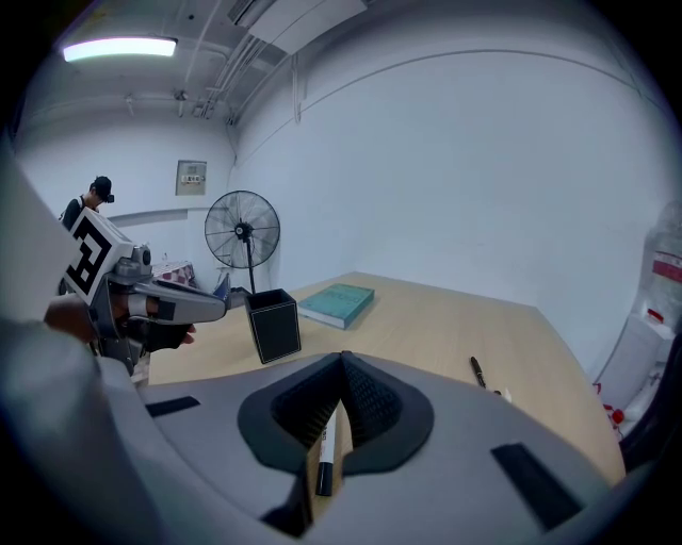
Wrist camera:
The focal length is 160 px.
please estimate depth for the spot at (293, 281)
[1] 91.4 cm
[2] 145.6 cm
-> [2] 145.6 cm
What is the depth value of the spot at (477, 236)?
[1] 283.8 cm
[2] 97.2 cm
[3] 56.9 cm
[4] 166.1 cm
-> [3] 56.9 cm
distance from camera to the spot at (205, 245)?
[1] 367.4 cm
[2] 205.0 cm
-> [2] 205.0 cm
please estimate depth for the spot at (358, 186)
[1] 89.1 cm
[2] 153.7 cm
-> [1] 89.1 cm
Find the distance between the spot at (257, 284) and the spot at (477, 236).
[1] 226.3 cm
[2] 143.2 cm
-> [1] 226.3 cm
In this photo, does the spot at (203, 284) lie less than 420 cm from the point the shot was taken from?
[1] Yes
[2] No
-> [1] Yes
